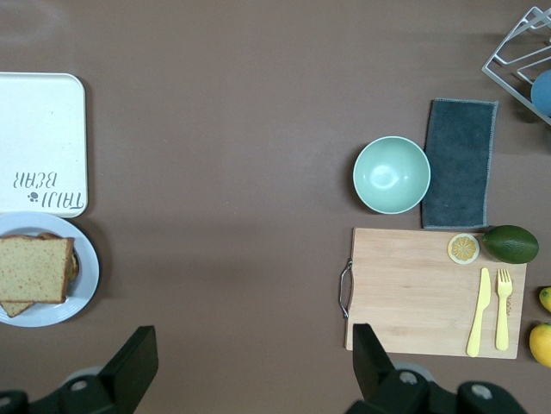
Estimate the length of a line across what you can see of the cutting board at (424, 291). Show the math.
True size ~ 32.4 cm
Opposite edges: (351, 287), (522, 298)
Size in pixels = sqrt((522 - 351)**2 + (298 - 287)**2) = 171 px
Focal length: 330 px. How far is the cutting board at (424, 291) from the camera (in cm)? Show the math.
Depth = focal length * true size / size in pixels = 330 * 32.4 / 171 = 62.5 cm
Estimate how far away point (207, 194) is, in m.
0.625
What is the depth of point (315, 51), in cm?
60.4
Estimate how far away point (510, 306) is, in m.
0.623
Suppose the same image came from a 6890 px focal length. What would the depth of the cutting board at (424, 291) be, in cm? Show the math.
Depth = focal length * true size / size in pixels = 6890 * 32.4 / 171 = 1305.5 cm
